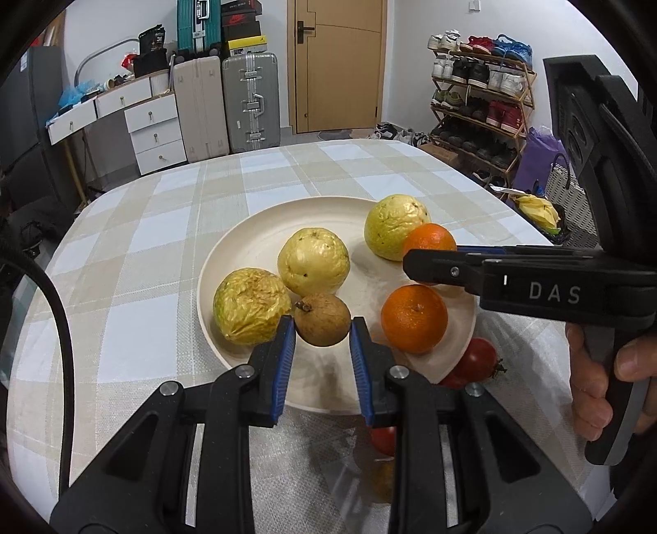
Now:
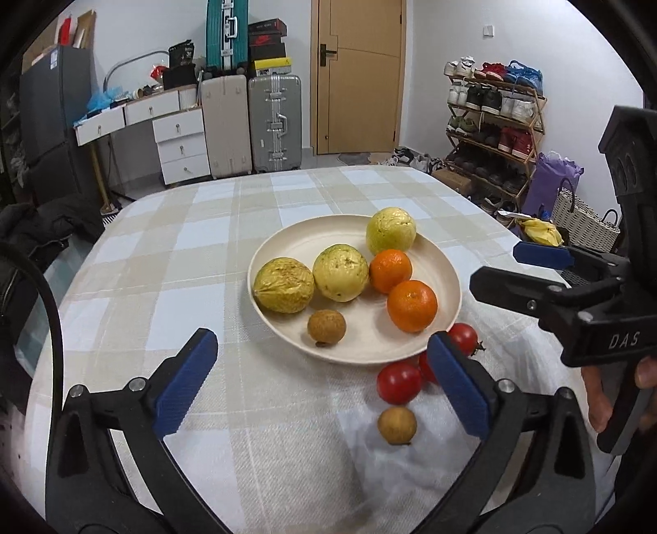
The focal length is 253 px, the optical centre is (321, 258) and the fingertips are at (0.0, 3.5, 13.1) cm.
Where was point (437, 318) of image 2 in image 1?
[447, 334]
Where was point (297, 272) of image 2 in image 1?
[266, 284]
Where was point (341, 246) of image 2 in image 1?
[314, 230]
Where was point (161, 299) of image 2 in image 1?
[112, 317]
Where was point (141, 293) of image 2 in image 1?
[93, 309]
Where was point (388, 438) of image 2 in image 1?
[384, 500]
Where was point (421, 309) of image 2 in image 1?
[427, 326]
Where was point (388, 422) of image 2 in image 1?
[385, 482]
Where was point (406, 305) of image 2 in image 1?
[408, 322]
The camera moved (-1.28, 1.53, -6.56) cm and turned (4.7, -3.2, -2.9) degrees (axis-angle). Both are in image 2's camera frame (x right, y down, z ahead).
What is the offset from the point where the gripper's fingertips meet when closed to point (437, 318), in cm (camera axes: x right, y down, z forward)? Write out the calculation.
Same point in image 1: (447, 334)
Lens distortion: noticeable, but triangulation still works here
Corrected for the turn = (447, 334) rotated by (-4.7, 3.2, 2.9) degrees = (465, 367)
Disparity in y = 367 - 318 = 49 px
Pixels from centre = 367 - 258 = 109 px
Depth = (focal length * move down - pixels from centre * move ahead) / disparity = (253 * 1.53 - 109 * (-6.56)) / 49 = (387.09 - (-715.04)) / 49 = 1102.13 / 49 = 22.5 cm
Right of the camera ≈ 11.4 cm
Down from the camera ≈ 5.9 cm
From the fingertips = (right, down, depth) - fingertips = (11.4, 5.9, 22.5) - (0.0, 3.5, 13.1) = (11.4, 2.4, 9.4) cm
Would closing now pinch that exact spot? no
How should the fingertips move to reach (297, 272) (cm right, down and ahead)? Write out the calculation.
Same point in image 1: (266, 284)
Lens distortion: small
Corrected for the turn = (266, 284) rotated by (-4.7, 3.2, 2.9) degrees = (278, 302)
Disparity in y = 302 - 272 = 30 px
Pixels from centre = 302 - 258 = 44 px
Depth = (focal length * move down - pixels from centre * move ahead) / disparity = (253 * 1.53 - 44 * (-6.56)) / 30 = (387.09 - (-288.64)) / 30 = 675.73 / 30 = 22.5 cm
Right of the camera = (x - centre x) * depth / focal length = (297 - 321) * 22.5 / 253 = -2.1 cm
Down from the camera = (y - centre y) * depth / focal length = (272 - 258) * 22.5 / 253 = 1.2 cm
From the fingertips = (right, down, depth) - fingertips = (-2.1, 1.2, 22.5) - (0.0, 3.5, 13.1) = (-2.1, -2.3, 9.4) cm
Would closing now pinch that exact spot? no
